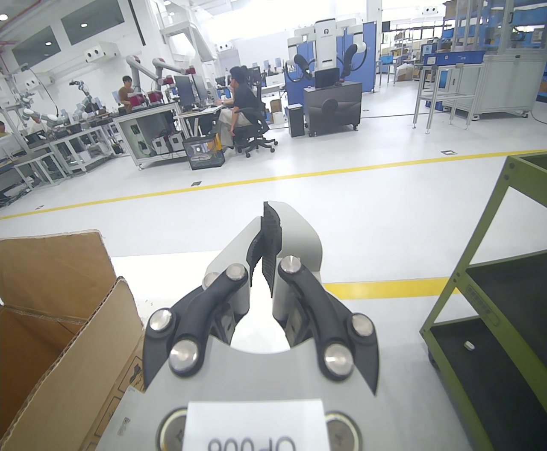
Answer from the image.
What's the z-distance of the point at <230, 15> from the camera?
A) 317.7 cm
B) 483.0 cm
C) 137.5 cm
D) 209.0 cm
B
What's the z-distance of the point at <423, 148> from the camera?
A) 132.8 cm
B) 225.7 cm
B
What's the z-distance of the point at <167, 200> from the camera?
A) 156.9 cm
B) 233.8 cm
B
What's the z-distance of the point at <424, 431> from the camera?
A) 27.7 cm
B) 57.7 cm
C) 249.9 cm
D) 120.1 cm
B
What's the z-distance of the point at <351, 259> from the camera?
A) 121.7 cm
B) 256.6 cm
A
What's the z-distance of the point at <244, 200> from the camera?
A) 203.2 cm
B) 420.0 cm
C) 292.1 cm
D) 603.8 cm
A
